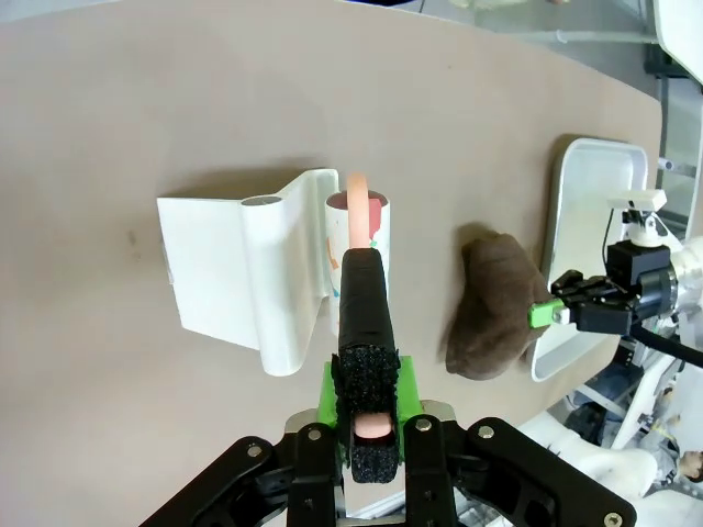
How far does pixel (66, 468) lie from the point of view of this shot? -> about 10.6 in
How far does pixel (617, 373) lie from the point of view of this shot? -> about 78.3 in
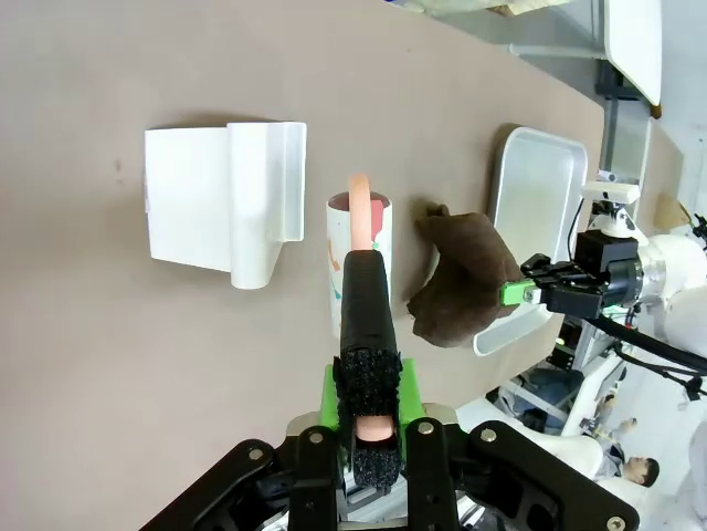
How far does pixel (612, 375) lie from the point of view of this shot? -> about 84.9 in
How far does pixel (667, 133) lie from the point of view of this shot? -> about 99.9 in
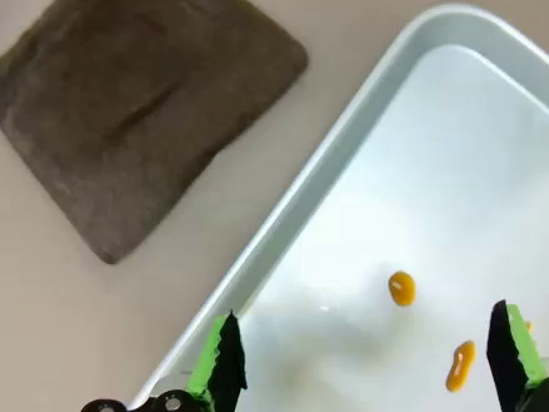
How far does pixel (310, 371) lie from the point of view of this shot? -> about 9.4 in
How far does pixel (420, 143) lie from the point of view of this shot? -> about 9.9 in
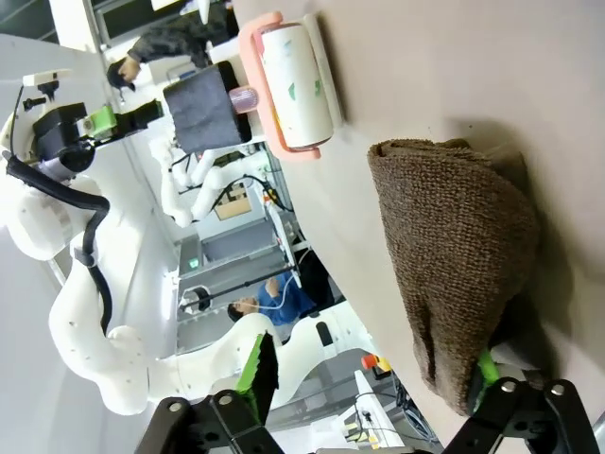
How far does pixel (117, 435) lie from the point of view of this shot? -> about 82.3 in
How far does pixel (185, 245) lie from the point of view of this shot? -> about 226.6 in
